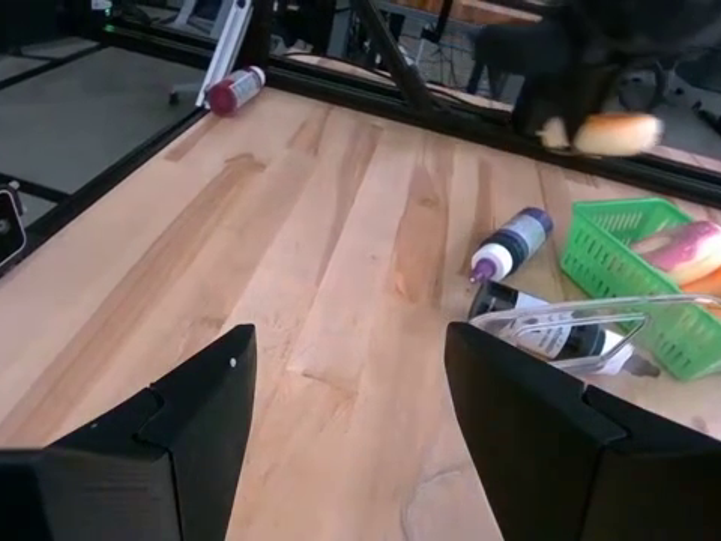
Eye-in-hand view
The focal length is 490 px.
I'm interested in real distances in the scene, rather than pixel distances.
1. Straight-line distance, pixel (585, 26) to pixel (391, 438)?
That's roughly 30.4 cm.
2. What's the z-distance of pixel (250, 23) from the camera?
That's 56.3 cm.
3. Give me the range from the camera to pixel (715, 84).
406.9 cm.
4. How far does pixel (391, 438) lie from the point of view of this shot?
It's 26.8 cm away.
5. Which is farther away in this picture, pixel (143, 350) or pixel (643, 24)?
Pixel (643, 24) is the more distant one.
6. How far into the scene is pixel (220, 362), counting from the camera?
8.3 cm, roughly.
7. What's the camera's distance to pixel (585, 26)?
Estimated at 34.8 cm.
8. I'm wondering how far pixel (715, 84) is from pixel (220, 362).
Approximately 509.4 cm.
